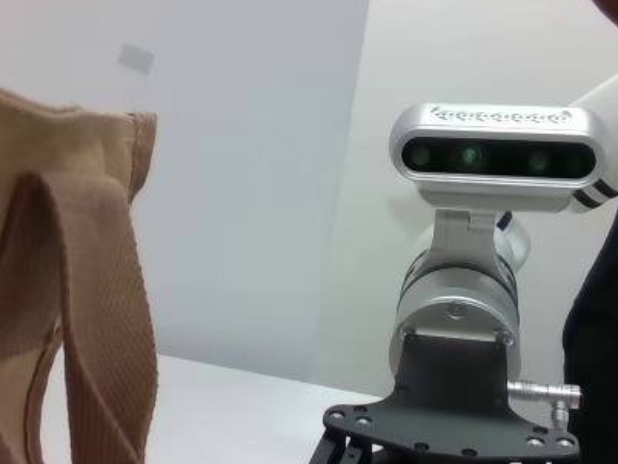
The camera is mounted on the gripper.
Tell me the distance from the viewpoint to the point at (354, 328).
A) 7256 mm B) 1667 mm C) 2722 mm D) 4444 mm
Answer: B) 1667 mm
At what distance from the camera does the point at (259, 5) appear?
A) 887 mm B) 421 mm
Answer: A) 887 mm
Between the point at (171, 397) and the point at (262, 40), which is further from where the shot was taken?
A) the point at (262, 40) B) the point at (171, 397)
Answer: A) the point at (262, 40)
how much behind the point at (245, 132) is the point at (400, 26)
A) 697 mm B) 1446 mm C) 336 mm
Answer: A) 697 mm
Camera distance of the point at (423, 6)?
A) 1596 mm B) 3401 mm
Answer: A) 1596 mm
